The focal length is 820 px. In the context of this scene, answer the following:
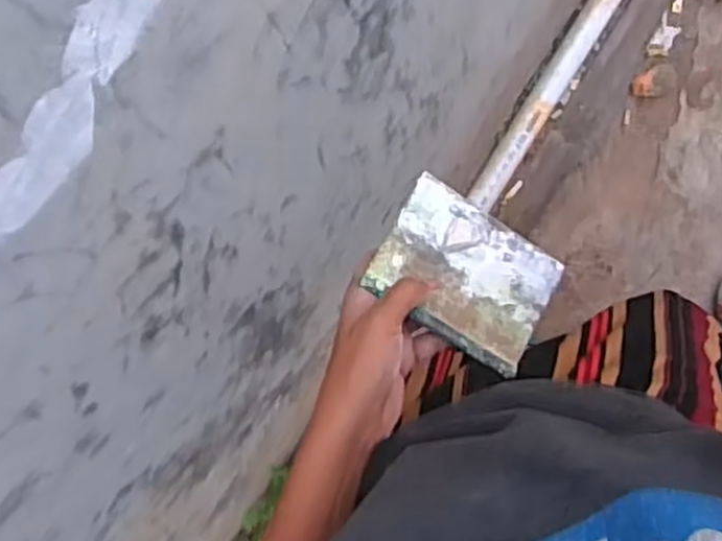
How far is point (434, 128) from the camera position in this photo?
93.3 centimetres

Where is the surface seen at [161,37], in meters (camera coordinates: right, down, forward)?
(-0.091, -0.109, 0.399)

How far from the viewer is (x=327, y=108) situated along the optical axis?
2.063 ft

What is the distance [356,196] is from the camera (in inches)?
33.18

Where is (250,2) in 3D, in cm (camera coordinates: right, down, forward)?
(-5.6, -14.2, 44.6)

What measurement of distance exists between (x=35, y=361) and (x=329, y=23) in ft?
0.905

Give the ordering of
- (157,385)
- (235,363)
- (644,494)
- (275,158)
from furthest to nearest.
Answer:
(235,363) > (157,385) > (275,158) > (644,494)

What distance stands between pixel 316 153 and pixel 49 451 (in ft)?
0.950

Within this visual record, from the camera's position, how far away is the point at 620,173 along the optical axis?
133.8 centimetres

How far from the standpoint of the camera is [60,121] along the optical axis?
0.372 m

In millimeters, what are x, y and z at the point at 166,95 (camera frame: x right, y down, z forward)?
(-97, -89, 434)

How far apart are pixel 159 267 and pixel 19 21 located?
0.243 metres

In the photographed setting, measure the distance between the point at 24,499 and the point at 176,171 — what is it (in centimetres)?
25.5

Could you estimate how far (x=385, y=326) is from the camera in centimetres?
48.3

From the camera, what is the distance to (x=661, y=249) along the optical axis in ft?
4.338

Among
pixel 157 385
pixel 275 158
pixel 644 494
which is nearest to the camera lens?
pixel 644 494

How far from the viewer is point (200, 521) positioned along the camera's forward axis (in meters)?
1.080

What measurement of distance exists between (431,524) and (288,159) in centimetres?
35.5

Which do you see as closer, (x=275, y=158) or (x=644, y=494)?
(x=644, y=494)

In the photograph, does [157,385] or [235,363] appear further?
[235,363]

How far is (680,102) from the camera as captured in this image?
1.313m

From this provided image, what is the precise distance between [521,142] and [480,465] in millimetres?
1036
